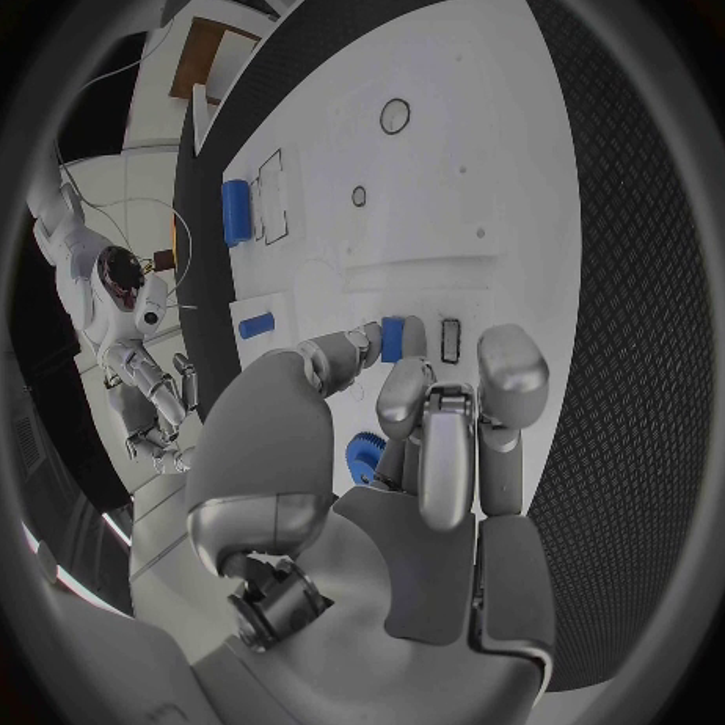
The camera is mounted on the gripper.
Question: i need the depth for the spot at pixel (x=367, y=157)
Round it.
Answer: 14 cm

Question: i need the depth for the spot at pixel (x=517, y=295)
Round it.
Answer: 11 cm

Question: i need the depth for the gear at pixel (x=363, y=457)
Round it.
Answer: 20 cm

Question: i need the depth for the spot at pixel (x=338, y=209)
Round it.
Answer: 16 cm

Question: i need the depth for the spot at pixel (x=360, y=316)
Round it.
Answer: 18 cm

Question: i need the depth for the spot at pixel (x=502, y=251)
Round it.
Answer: 11 cm

